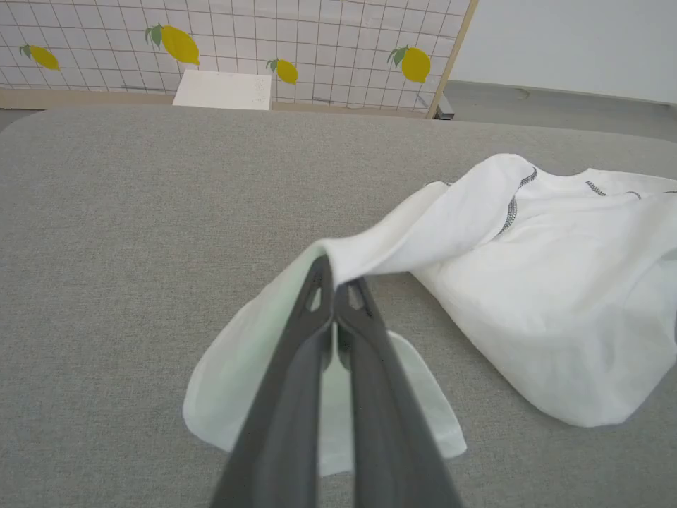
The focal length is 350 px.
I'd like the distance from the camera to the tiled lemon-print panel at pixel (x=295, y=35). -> 31.1 in
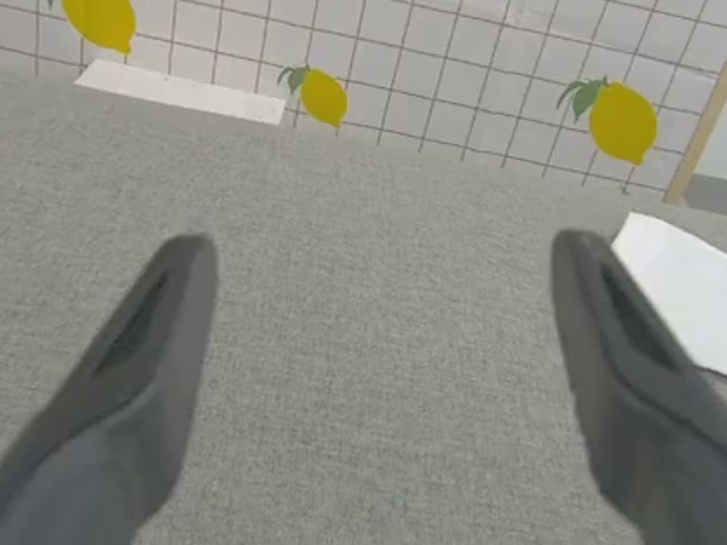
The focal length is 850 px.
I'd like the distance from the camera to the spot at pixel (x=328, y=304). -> 11.9 in
